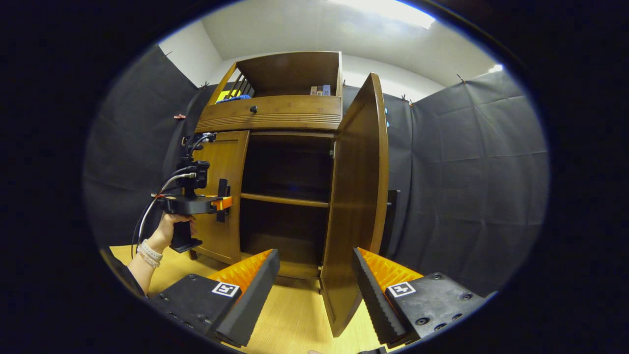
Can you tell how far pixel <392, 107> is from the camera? 1084 mm
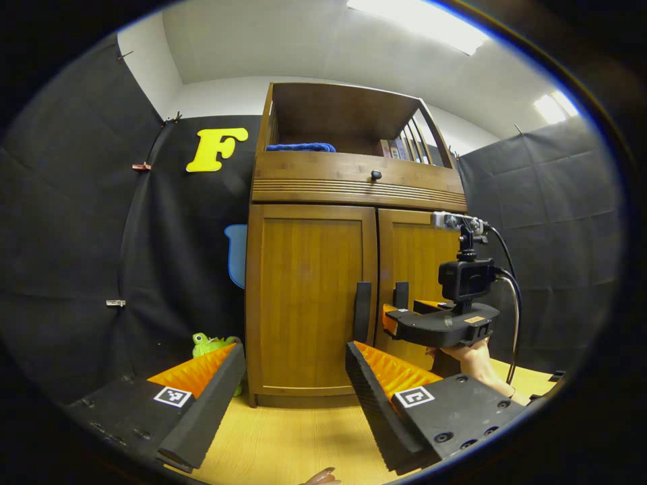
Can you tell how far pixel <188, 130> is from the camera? 928 mm
